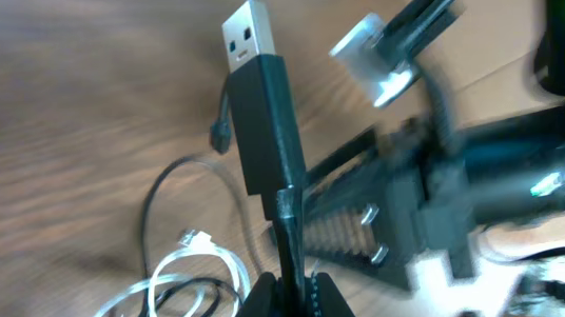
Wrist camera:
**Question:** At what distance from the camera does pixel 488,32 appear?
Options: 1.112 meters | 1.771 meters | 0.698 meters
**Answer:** 0.698 meters

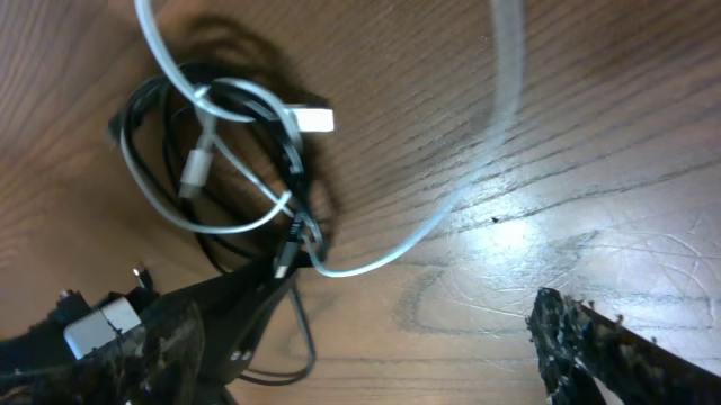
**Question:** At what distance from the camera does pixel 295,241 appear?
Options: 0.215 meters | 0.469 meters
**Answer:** 0.215 meters

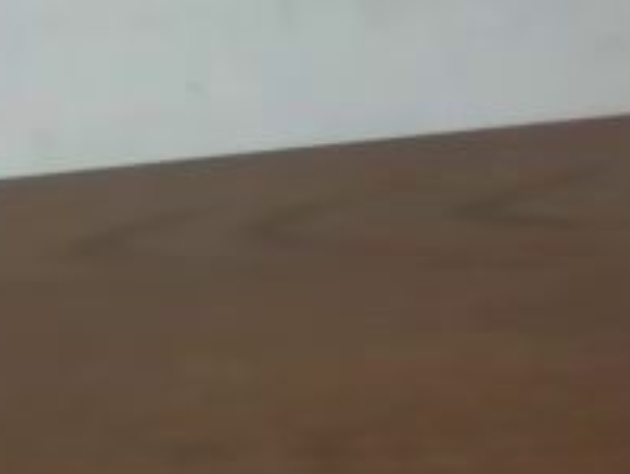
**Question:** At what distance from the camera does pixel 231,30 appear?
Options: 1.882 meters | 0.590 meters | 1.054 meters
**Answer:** 0.590 meters

